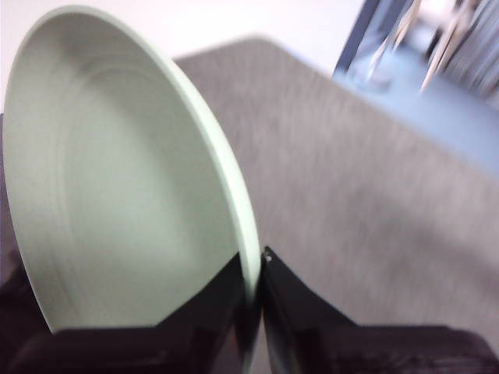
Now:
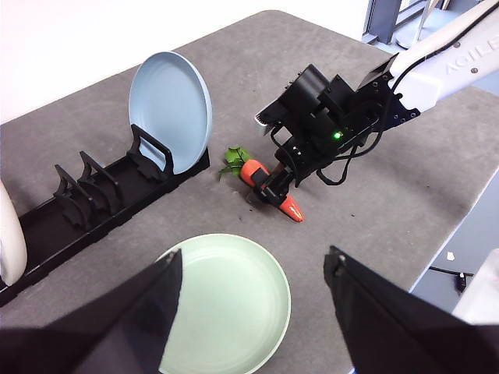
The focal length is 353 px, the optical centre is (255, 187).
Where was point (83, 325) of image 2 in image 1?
on the gripper
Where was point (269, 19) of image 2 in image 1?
[260, 45]
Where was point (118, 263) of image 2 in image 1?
out of view
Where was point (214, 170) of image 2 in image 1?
hidden
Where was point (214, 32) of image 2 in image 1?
[196, 51]
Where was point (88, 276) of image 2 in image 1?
out of view
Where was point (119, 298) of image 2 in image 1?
on the gripper
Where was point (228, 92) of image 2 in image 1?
hidden
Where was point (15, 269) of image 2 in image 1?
out of view
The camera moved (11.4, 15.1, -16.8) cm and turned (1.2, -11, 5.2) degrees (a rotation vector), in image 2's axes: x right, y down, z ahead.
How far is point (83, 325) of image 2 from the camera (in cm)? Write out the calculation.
In image 1: it moves with the camera, so can't triangulate
Estimated depth ≈ 7.8 cm
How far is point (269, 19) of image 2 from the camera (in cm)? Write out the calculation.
In image 1: (260, 45)
Lens distortion: small
Corrected for the turn = (260, 45) rotated by (-1.2, 11, -5.2) degrees = (316, 48)
Parallax in x = 316 - 269 = 47 px
Pixels from centre = 316 - 255 = 61 px
Depth = (focal length · move right - pixels from centre · move ahead) / parallax = (353 · 11.4 - 61 · (-16.8)) / 47 = (4024.2 - (-1024.8)) / 47 = 5049 / 47 = 107.4 cm
